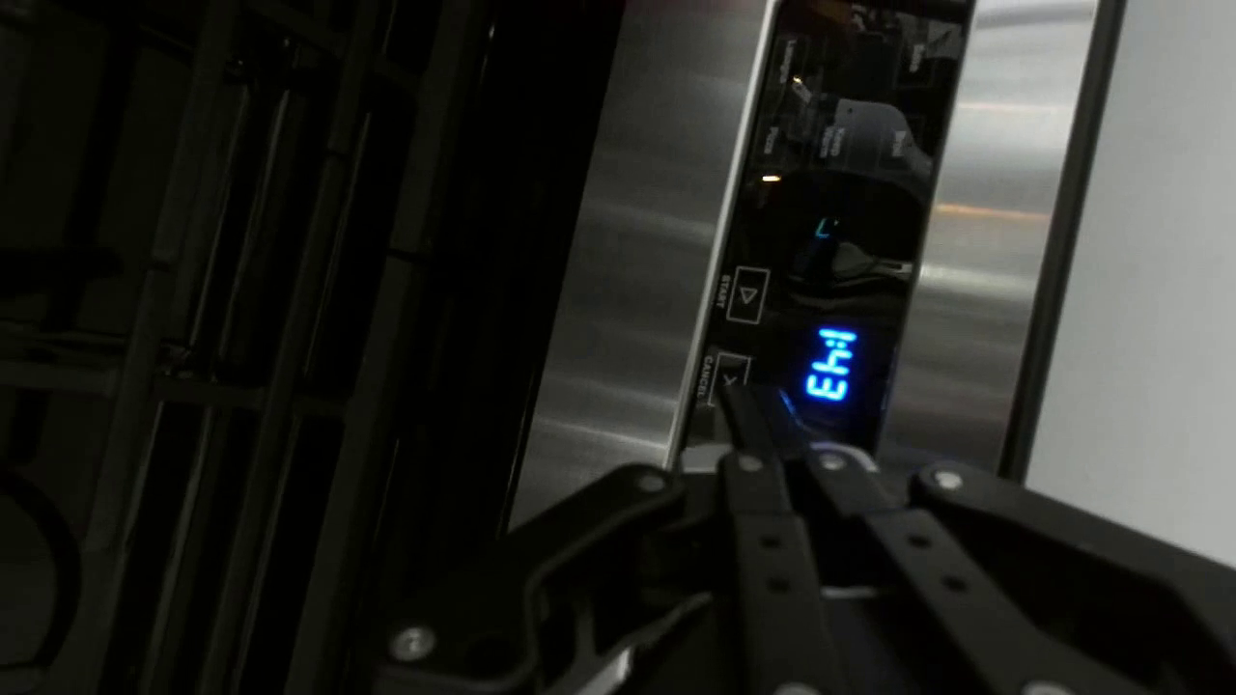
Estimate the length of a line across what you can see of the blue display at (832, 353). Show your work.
True size: about 2.3 cm
Edges: (824, 399), (837, 329)
Apparent size = sqrt((837 - 824)^2 + (399 - 329)^2) = 71 px
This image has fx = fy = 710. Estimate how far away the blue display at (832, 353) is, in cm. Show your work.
Distance = focal length * true size / apparent size = 710 * 2.3 / 71 = 23.0 cm
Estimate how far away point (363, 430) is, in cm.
31.9
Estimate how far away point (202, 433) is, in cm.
30.4
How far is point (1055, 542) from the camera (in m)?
0.104
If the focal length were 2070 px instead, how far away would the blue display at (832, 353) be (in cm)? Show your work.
Distance = focal length * true size / apparent size = 2070 * 2.3 / 71 = 67.1 cm
